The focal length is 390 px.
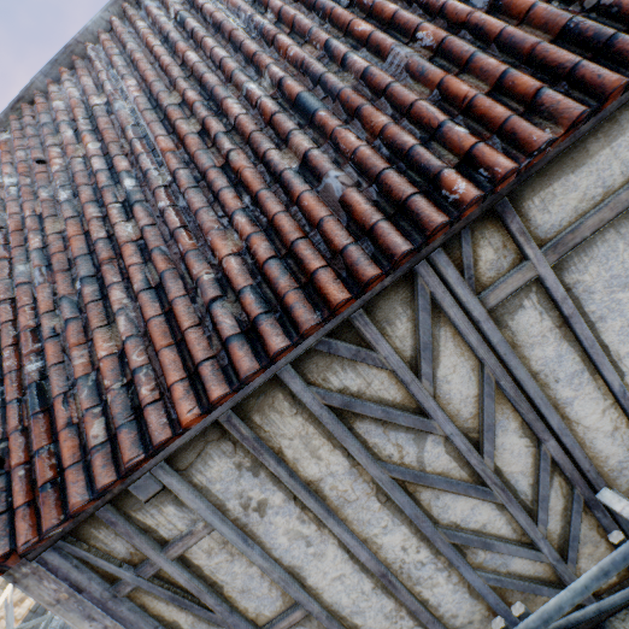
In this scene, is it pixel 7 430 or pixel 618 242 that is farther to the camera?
pixel 7 430

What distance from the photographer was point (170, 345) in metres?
2.12

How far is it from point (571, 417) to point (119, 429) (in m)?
2.51

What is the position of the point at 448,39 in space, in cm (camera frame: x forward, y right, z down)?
(197, 72, -149)

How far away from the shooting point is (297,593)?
8.20 ft

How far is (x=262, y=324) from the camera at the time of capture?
1888 mm

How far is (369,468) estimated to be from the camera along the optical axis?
88.7 inches

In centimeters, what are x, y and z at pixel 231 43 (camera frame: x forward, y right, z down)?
(283, -64, -210)

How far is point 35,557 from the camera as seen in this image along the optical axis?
226cm

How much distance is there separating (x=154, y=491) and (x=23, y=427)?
960 mm

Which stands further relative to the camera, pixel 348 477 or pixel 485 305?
pixel 348 477

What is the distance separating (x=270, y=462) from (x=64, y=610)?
158 cm

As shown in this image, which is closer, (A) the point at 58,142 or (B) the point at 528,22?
(B) the point at 528,22

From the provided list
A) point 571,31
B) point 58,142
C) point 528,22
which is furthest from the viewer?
point 58,142

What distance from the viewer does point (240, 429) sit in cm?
211

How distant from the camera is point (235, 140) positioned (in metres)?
2.47

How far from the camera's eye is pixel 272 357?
1.83m

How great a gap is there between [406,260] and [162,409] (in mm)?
1441

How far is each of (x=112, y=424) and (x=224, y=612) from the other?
1.39 metres

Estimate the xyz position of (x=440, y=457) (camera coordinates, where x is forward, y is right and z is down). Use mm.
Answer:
(2310, 732, 820)

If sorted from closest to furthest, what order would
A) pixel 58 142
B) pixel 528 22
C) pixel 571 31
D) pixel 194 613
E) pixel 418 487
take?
pixel 571 31
pixel 528 22
pixel 418 487
pixel 194 613
pixel 58 142

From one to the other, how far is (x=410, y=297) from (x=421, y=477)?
3.56 ft

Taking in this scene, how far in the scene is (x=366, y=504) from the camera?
237 cm
